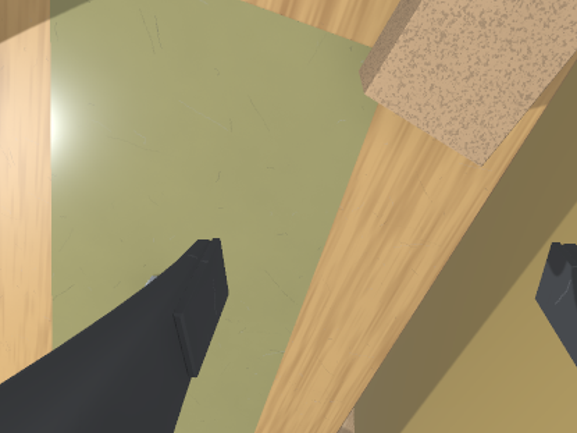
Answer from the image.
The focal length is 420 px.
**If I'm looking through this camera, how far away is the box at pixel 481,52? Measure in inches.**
7.3 in

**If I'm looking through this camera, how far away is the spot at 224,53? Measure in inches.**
10.5 in

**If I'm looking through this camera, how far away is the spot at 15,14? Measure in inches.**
10.7 in

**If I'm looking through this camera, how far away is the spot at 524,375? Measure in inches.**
23.8 in

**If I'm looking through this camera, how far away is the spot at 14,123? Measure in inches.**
12.0 in

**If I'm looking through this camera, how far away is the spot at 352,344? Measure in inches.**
14.6 in

